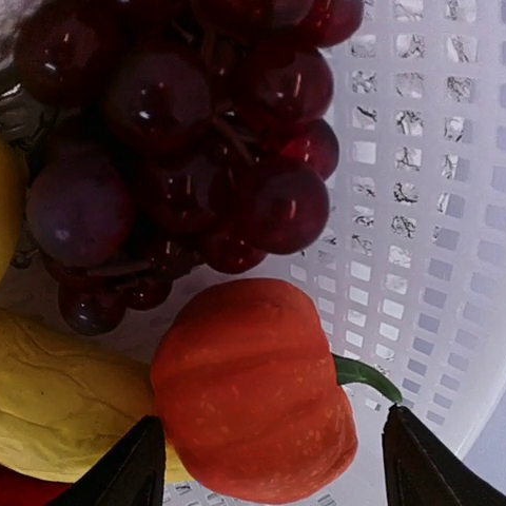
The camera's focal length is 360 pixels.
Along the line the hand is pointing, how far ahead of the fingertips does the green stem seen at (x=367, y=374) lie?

approximately 0.014 metres

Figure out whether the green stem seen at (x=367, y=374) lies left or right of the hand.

right

